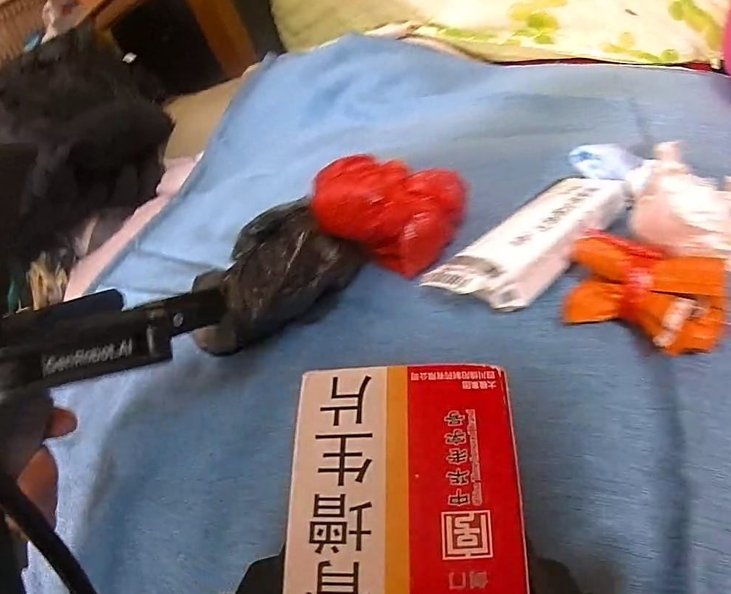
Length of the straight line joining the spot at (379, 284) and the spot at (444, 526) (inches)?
About 7.0 inches.

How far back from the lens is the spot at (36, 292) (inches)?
About 18.5 inches.

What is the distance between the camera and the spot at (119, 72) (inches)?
About 29.9 inches.

